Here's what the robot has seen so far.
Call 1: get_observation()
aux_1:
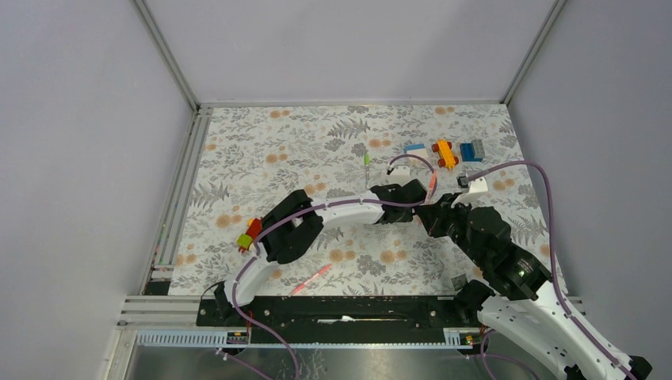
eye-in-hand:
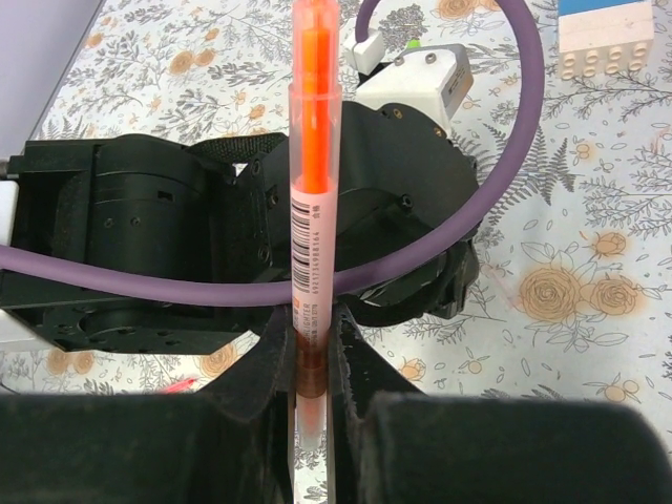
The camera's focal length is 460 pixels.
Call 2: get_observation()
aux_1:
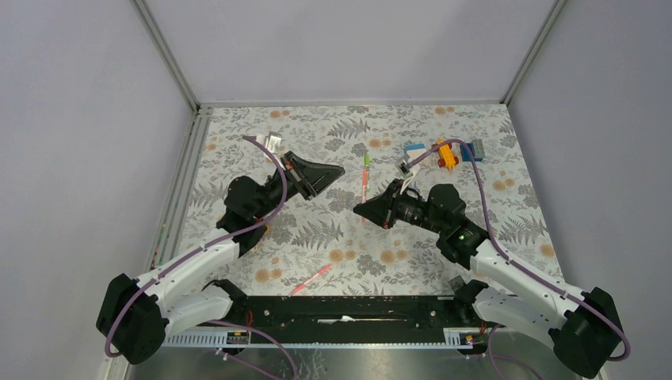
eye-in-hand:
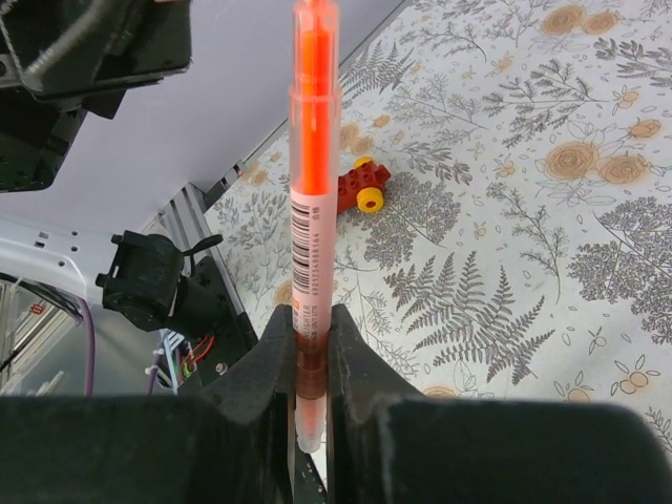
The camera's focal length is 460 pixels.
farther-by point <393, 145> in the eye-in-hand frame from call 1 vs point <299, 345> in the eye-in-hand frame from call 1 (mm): 46
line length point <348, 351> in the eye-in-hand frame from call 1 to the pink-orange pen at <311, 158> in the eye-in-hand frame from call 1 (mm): 42
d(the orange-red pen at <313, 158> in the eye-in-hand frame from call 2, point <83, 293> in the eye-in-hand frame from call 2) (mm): 416
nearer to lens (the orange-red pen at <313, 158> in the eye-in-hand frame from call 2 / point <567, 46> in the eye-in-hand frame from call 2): orange-red pen at <313, 158> in the eye-in-hand frame from call 2
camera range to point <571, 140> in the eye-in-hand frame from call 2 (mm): 401
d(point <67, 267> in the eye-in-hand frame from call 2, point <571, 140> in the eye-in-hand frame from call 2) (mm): 472
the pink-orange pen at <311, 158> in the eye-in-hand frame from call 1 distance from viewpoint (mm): 88
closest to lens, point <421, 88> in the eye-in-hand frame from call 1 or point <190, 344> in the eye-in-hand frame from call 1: point <190, 344> in the eye-in-hand frame from call 1
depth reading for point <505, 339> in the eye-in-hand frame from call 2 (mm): 350
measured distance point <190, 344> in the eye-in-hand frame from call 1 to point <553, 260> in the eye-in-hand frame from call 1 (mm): 282
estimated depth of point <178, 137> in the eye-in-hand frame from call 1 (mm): 554
